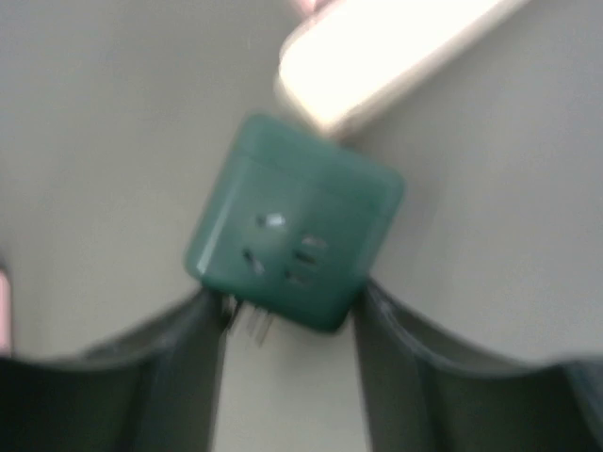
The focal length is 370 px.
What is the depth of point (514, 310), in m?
0.17
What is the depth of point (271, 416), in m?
0.17
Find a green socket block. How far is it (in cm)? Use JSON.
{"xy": [300, 209], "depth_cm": 11.1}
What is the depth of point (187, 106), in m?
0.17
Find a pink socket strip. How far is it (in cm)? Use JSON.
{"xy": [5, 286], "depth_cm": 17.6}
